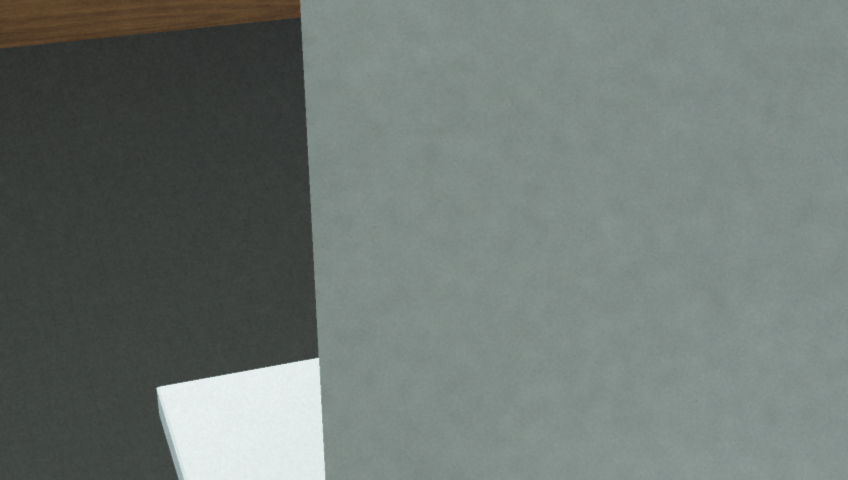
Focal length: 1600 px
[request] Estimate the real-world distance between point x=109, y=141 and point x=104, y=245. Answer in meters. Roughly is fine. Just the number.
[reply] 0.5
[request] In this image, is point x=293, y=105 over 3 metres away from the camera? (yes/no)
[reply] yes
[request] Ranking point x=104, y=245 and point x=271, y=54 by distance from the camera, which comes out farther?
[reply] point x=271, y=54
